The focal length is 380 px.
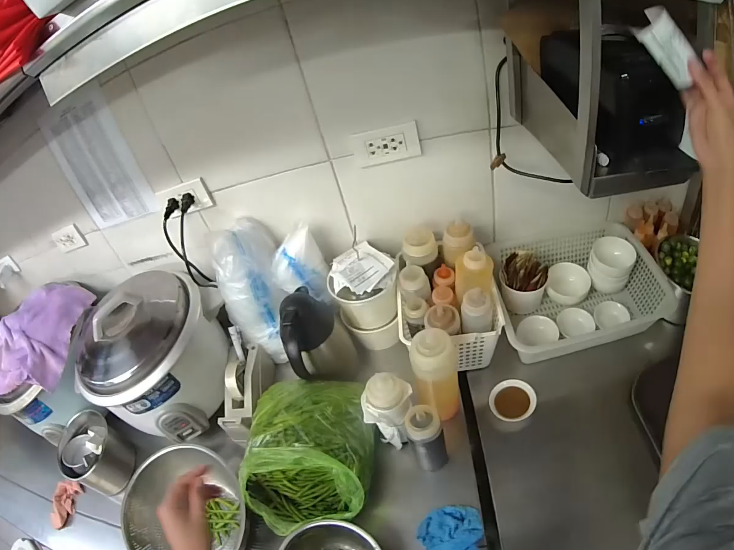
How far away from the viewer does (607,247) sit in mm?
721

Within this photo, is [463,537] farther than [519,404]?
No

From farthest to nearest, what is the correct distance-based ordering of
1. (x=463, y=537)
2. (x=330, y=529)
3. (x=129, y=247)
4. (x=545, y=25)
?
(x=129, y=247) → (x=330, y=529) → (x=463, y=537) → (x=545, y=25)

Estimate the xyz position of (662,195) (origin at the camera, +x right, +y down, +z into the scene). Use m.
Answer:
(0.768, -0.197, 0.751)

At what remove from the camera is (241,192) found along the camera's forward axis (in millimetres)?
721

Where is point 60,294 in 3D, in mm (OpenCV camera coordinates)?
(-736, 56, 689)

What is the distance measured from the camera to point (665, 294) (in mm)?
611

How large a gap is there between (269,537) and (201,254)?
62.3 centimetres

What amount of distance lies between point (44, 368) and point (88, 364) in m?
0.124

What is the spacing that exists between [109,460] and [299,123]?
35.70 inches

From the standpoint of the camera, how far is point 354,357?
770 mm

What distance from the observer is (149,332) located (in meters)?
0.661

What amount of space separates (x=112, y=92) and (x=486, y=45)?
26.80 inches

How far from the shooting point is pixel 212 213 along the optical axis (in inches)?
29.56

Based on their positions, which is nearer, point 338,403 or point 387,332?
point 338,403

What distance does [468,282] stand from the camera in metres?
0.649

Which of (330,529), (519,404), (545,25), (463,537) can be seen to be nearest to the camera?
(545,25)

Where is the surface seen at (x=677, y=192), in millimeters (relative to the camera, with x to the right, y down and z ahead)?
(786, -199, 703)

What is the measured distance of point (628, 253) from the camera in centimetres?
69.4

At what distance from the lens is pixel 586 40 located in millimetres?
277

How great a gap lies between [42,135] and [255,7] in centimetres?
54.7

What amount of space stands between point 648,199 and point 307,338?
87.5cm
